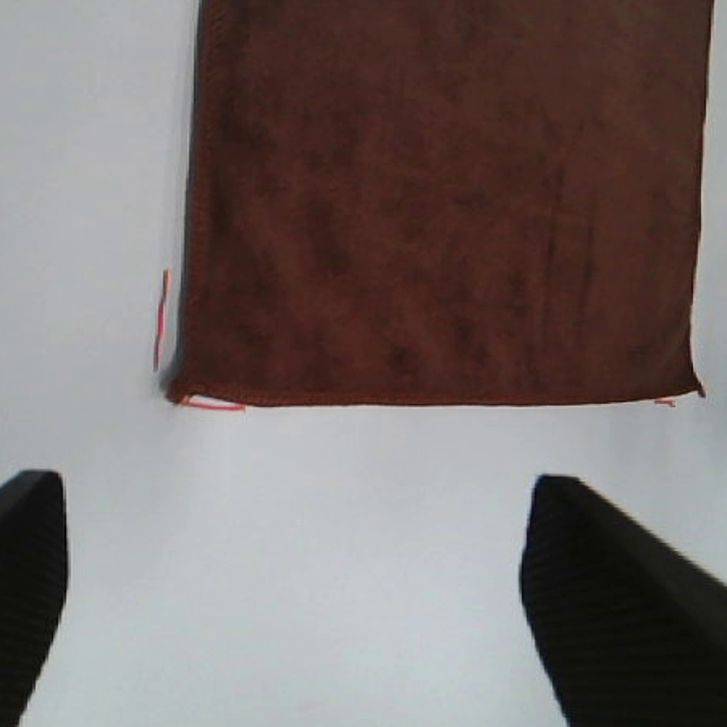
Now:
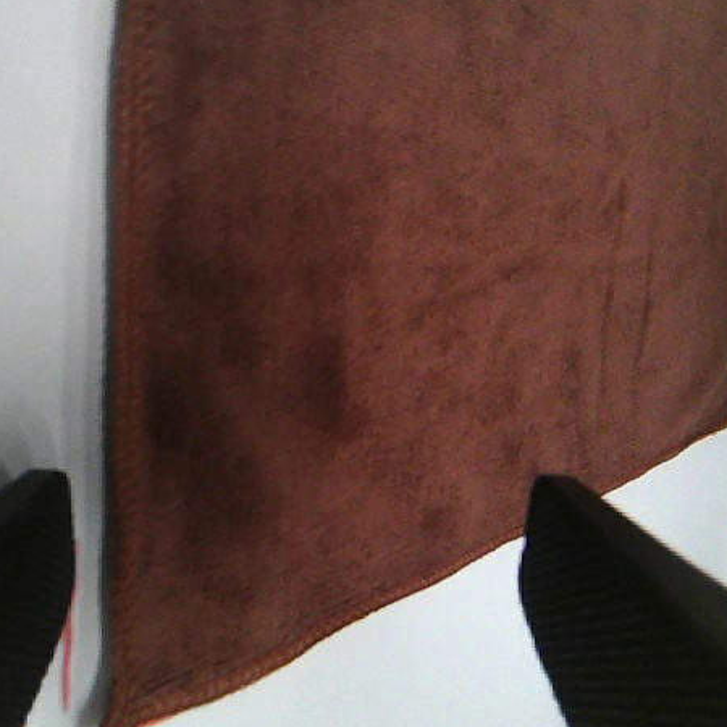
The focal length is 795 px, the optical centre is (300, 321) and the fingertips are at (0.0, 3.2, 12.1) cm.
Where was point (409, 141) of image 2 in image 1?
[383, 91]
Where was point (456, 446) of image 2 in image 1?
[417, 310]
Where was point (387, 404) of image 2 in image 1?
[364, 259]
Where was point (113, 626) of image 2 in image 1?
[186, 325]
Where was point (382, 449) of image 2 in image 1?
[360, 289]
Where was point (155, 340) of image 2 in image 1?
[217, 164]
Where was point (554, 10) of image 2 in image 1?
[494, 30]
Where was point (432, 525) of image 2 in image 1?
[398, 361]
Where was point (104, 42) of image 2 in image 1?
out of view
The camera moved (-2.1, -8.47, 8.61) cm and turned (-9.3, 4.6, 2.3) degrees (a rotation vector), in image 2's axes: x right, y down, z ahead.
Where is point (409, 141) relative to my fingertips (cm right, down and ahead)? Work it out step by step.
Match in image 1: (383, 91)
Lens distortion: small
Without the rotation = (383, 91) rotated by (9.3, -4.6, -2.3) degrees = (309, -58)
Parallax in y = -58 - 141 = -199 px
Pixels from centre = -58 - 321 = -379 px
Depth = (focal length * move down - pixels from centre * move ahead) / parallax = (795 * (-8.47) - (-379) * 8.61) / (-199) = (-6733.65 - (-3263.19)) / (-199) = -3470.46 / (-199) = 17.4 cm
Right of the camera = (x - centre x) * depth / focal length = (409 - 300) * 17.4 / 795 = 2.4 cm
Down from the camera = (y - centre y) * depth / focal length = (141 - 321) * 17.4 / 795 = -3.9 cm
Offset = (right, down, depth) - fingertips = (2.4, -3.9, 17.4) - (0.0, 3.2, 12.1) = (2.4, -7.1, 5.3) cm
Is that point where the fingertips would close? no
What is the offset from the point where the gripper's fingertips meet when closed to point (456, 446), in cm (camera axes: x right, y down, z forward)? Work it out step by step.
Match in image 1: (417, 310)
Lens distortion: small
Without the rotation = (417, 310) rotated by (9.3, -4.6, -2.3) degrees = (350, 177)
Parallax in y = 177 - 446 = -269 px
Pixels from centre = 177 - 321 = -144 px
Depth = (focal length * move down - pixels from centre * move ahead) / parallax = (795 * (-8.47) - (-144) * 8.61) / (-269) = (-6733.65 - (-1239.84)) / (-269) = -5493.81 / (-269) = 20.4 cm
Right of the camera = (x - centre x) * depth / focal length = (456 - 300) * 20.4 / 795 = 4.0 cm
Down from the camera = (y - centre y) * depth / focal length = (446 - 321) * 20.4 / 795 = 3.2 cm
Offset = (right, down, depth) - fingertips = (4.0, 3.2, 20.4) - (0.0, 3.2, 12.1) = (4.0, 0.0, 8.3) cm
Is that point where the fingertips would close? no
